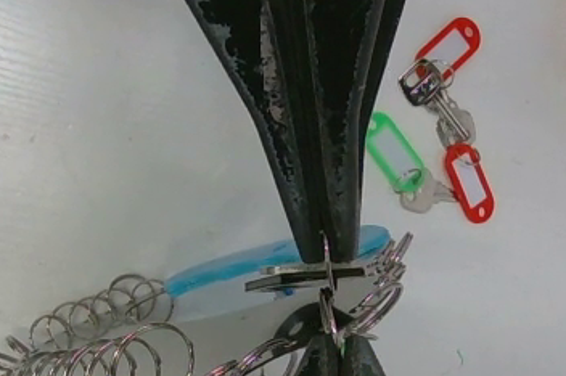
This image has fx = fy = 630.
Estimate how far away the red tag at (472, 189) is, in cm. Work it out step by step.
Real size: about 4.8 cm
Edges: (456, 145), (484, 222)
Size in pixels = sqrt((484 - 456)^2 + (222 - 145)^2) = 82 px
Distance from the camera = focal length * real size / size in pixels = 630 * 4.8 / 82 = 36.9 cm
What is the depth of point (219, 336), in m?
0.297
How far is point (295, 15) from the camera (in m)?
0.096
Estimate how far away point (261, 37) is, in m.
0.099
